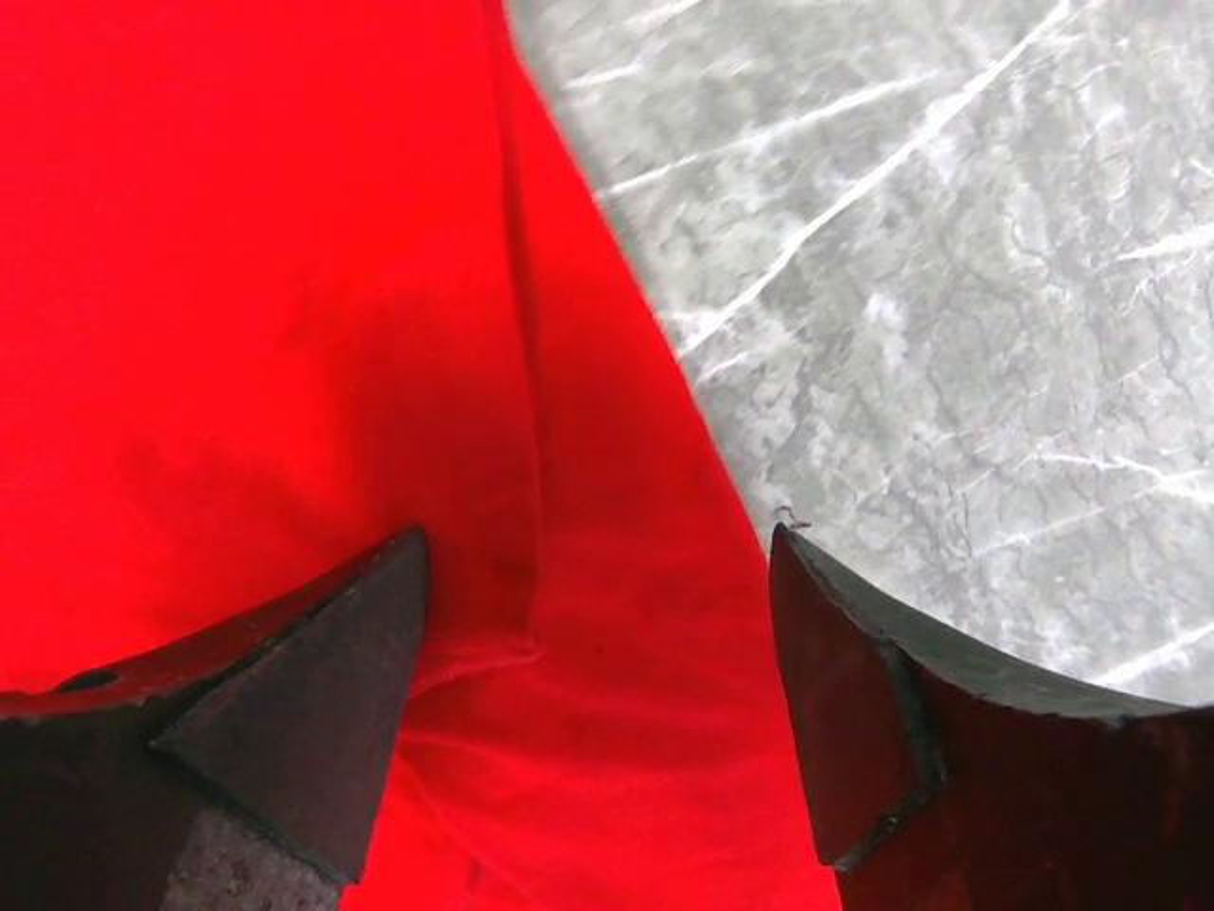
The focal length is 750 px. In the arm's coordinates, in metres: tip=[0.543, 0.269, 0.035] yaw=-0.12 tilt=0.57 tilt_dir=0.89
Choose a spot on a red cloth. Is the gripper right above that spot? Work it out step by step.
Red cloth: at (323, 312)
Going straight down, the gripper lands at: (590, 536)
Error right in the image ≈ -0.044 m
Error up in the image ≈ 0.049 m
Image right, in the arm's axes = (cos(yaw), sin(yaw)) = (cos(-0.12), sin(-0.12)) = (0.993, -0.120)
Image up, in the arm's axes = (-sin(yaw), cos(yaw)) = (0.120, 0.993)
Move = error right × image right + error up × image up = -0.044 × (0.993, -0.120) + 0.049 × (0.120, 0.993) = (-0.038, 0.054) m
New position = tip + move = (0.543, 0.269) + (-0.038, 0.054) = (0.505, 0.323) m
Distance to move = √((-0.038)² + 0.054²) = 0.066 m
Lined up (within 0.02 m)? 0.066 ≥ 0.02, so no
